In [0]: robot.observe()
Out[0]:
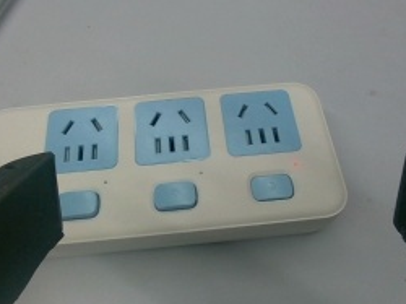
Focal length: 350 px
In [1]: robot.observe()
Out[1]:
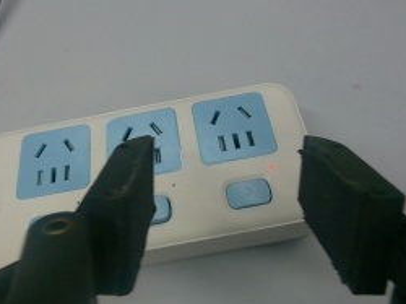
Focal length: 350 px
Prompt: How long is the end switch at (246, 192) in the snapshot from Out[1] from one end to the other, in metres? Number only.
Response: 0.018

